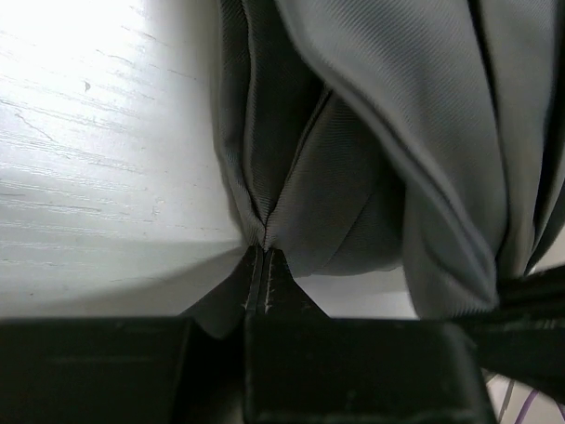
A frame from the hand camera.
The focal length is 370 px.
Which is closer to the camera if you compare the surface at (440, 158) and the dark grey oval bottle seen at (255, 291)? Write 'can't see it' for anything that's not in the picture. can't see it
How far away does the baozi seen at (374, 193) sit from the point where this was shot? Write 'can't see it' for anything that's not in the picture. can't see it
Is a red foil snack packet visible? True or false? False
